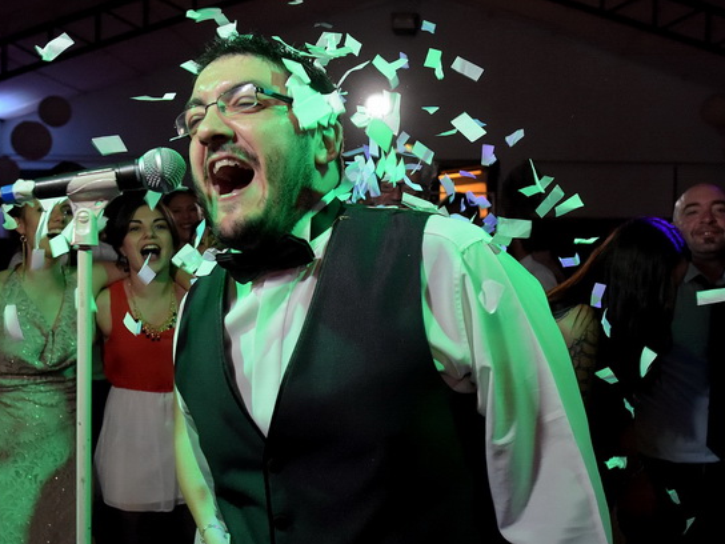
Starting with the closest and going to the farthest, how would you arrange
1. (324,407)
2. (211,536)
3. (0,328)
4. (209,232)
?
(324,407), (211,536), (209,232), (0,328)

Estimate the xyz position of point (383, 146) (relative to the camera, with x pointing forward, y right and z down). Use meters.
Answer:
(1.93, 0.05, -0.31)

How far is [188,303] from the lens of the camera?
5.06ft

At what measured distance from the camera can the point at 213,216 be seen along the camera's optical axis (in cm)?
139

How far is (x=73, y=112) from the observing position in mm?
10687

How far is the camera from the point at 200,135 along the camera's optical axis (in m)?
1.40

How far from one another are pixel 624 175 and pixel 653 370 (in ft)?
24.5

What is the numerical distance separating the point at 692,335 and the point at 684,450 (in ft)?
1.47

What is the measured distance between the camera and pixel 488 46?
33.4 feet

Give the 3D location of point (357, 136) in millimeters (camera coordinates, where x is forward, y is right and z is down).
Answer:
(9927, -53, -1714)

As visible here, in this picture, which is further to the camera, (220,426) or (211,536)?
(211,536)

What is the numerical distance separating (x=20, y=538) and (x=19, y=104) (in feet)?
31.2

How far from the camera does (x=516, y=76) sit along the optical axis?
1004 centimetres

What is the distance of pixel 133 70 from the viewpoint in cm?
1050

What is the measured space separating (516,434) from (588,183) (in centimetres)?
921

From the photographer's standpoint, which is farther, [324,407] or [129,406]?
[129,406]

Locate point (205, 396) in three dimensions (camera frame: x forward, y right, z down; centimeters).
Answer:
(136, -28, 22)

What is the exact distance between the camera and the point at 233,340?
4.68ft

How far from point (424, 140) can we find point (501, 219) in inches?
290

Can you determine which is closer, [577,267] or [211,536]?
[211,536]

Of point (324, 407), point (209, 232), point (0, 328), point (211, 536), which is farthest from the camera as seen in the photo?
point (0, 328)

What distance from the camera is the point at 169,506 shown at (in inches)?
114

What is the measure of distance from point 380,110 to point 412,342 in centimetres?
70
